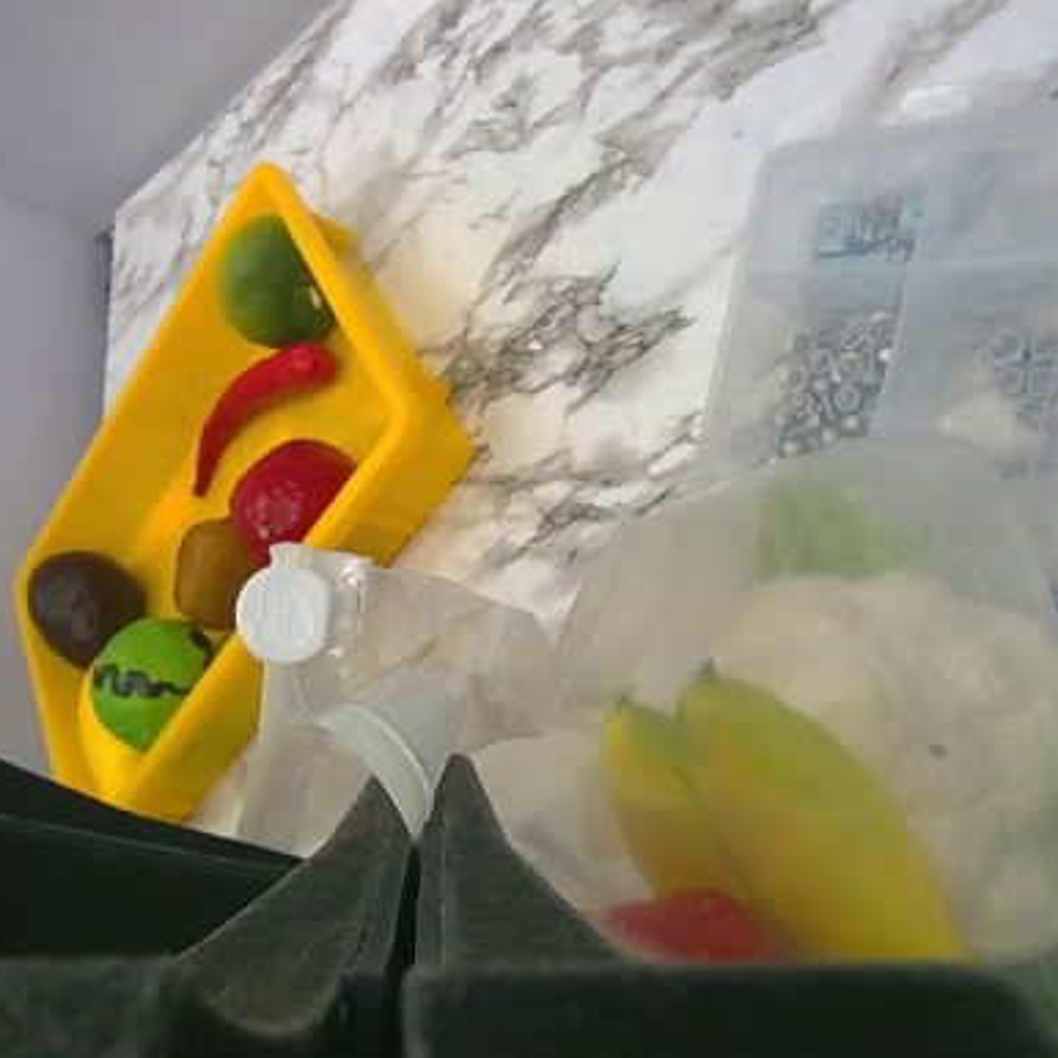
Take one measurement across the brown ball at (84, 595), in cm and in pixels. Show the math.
Actual size ≈ 6.9 cm
Opposite edges: (42, 634), (118, 566)
Apparent size = √((118 - 42)² + (634 - 566)²) = 102 px
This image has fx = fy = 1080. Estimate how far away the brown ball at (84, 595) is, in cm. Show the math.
Depth = focal length · actual size / apparent size = 1080 · 6.9 / 102 = 73.1 cm
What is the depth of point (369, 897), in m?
0.095
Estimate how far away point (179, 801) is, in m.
0.664
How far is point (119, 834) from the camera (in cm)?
19.7
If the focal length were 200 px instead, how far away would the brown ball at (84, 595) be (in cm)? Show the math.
Depth = focal length · actual size / apparent size = 200 · 6.9 / 102 = 13.5 cm
